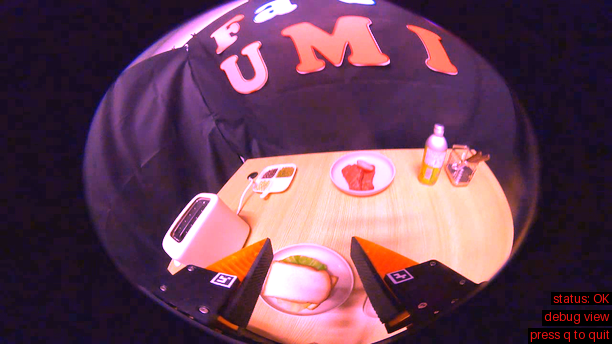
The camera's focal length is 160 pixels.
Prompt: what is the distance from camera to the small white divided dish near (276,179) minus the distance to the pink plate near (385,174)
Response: approximately 4.6 inches

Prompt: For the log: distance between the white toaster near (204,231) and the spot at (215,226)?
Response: approximately 1.3 inches

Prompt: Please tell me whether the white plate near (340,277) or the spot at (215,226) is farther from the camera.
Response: the spot at (215,226)

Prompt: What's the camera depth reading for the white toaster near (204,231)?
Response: approximately 10.3 inches

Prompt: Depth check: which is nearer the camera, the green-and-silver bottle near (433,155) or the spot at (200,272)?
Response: the spot at (200,272)

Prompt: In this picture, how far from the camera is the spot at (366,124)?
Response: approximately 22.9 inches

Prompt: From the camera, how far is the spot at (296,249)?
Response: approximately 12.7 inches

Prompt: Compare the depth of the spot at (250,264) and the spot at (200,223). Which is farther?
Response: the spot at (200,223)

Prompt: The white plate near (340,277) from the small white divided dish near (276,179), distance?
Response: approximately 17.5 inches

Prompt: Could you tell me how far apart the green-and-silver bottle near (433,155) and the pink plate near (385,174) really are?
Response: approximately 7.3 inches

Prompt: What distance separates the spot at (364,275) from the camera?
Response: approximately 3.6 inches

